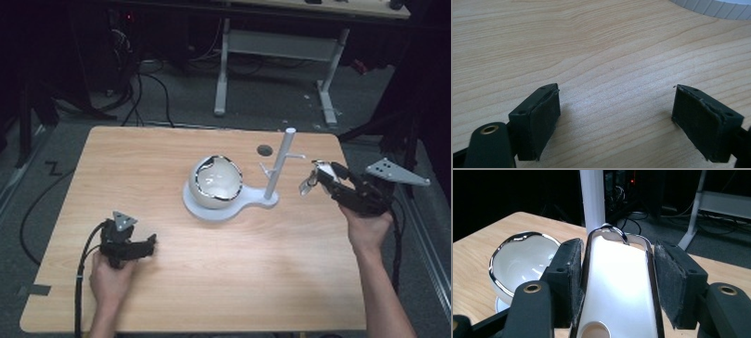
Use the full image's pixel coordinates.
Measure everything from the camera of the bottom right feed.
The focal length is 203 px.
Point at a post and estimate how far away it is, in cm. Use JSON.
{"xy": [592, 188], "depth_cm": 17.9}
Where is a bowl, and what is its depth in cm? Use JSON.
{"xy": [518, 260], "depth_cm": 36.2}
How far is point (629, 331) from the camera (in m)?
0.072
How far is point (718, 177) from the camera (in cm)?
160.8
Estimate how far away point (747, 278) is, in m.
0.394
